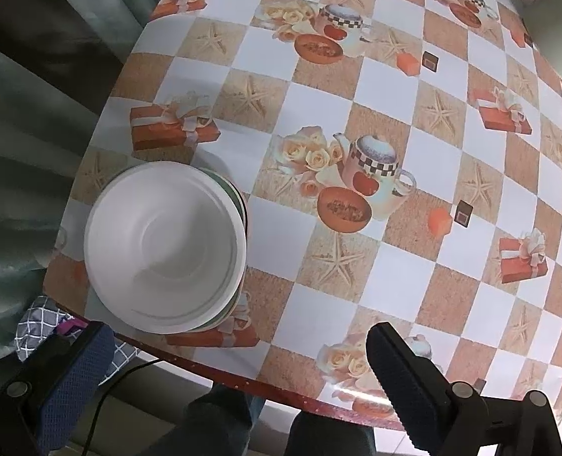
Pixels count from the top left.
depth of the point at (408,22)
10.3 in
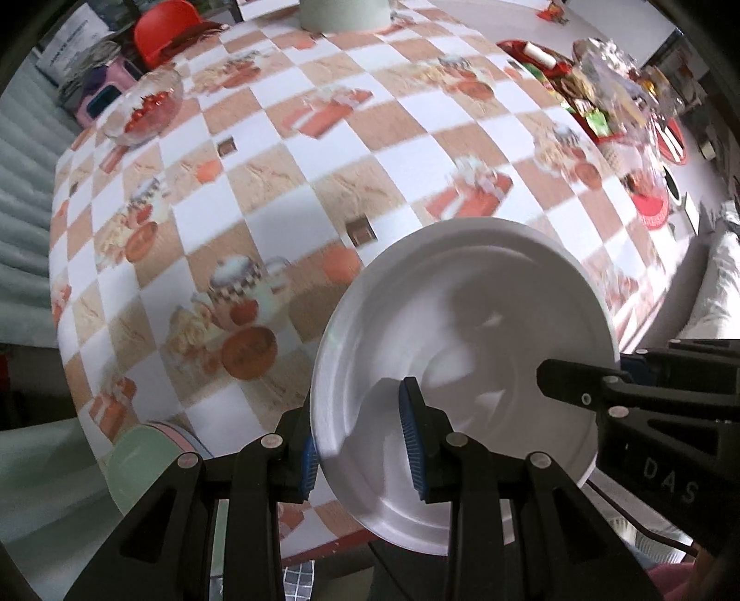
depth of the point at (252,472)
2.4 in
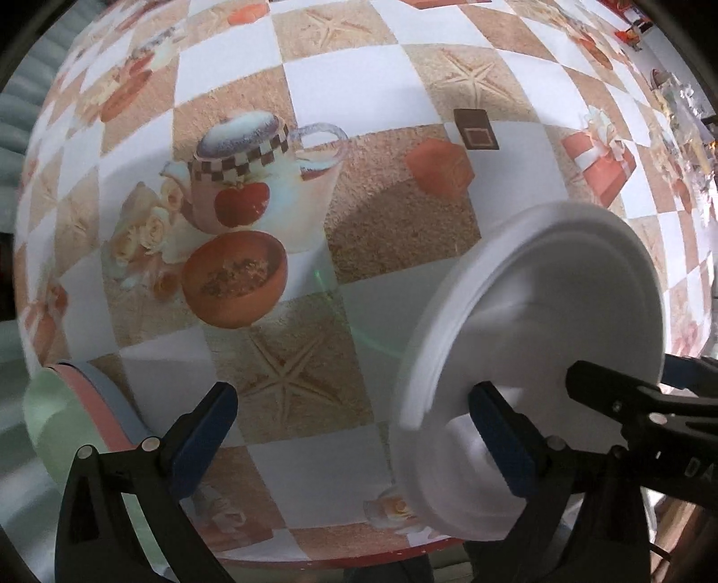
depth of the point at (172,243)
3.9 in
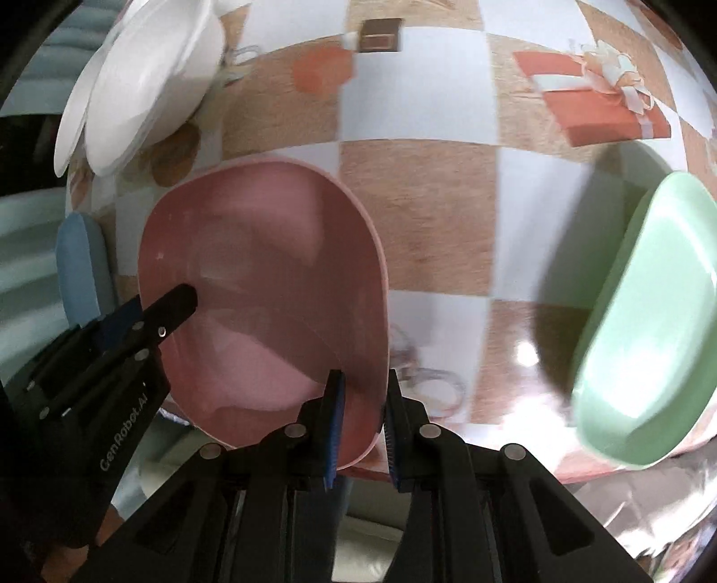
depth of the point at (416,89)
4.1 in
